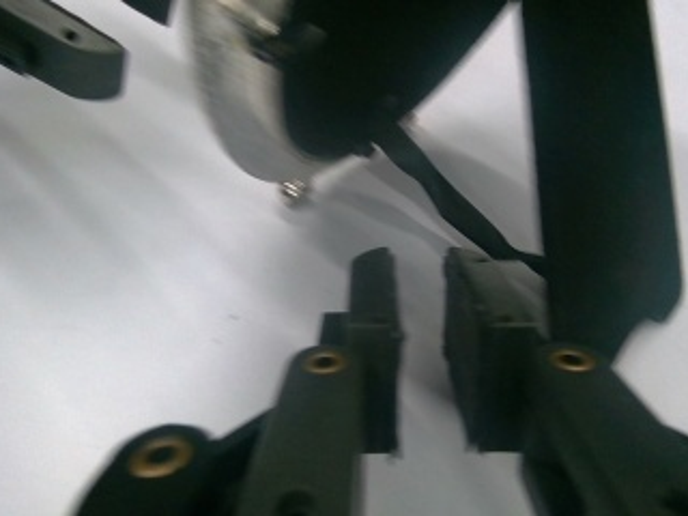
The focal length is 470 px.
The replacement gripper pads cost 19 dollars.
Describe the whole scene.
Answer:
Two dark gripper fingers with brass-coloured fittings reach up from the bottom of the view over a plain white surface. Above them is a blurry object with a curved grey edge, black parts and a small shiny metal piece, with a thin black strap trailing from it. A wide black band runs down the right side, and another dark part shows in the top left corner.
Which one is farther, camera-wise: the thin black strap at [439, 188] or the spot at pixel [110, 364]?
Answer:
The thin black strap at [439, 188].
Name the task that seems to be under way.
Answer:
The gripper may be reaching toward the grey and black object, but the exact task isn't clear.
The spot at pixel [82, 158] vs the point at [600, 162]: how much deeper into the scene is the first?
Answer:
3.5 inches.
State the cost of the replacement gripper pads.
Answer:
The replacement gripper pads cost 19 dollars.
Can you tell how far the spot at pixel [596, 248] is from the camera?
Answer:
4.3 inches.
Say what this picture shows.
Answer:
A dark two-fingered gripper is held over a white surface, near a blurry grey and black object with a curved edge.
